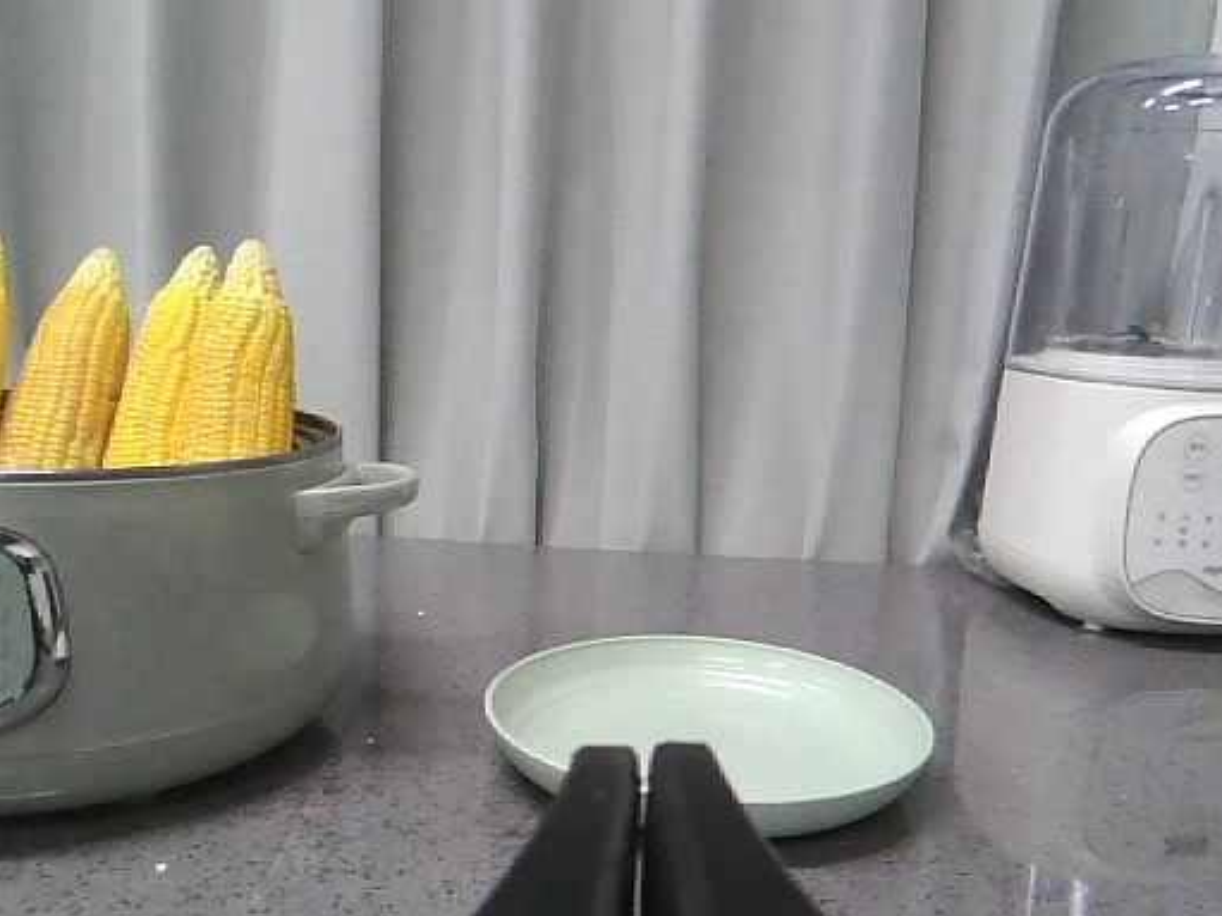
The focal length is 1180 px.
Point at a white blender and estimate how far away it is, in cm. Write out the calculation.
Position in the image: (1170, 477)
Edge pixels: (1156, 631), (1200, 58)
Span in pixels = √((1200 - 1156)² + (631 - 58)²) = 575 px
Actual span ≈ 36.2 cm
Depth = focal length · actual span / span in pixels = 1180 · 36.2 / 575 = 74.3 cm
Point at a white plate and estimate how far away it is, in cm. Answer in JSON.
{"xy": [816, 742], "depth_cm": 54.2}
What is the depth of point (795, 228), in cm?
89.8
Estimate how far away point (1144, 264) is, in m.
0.816
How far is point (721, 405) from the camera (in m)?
0.927
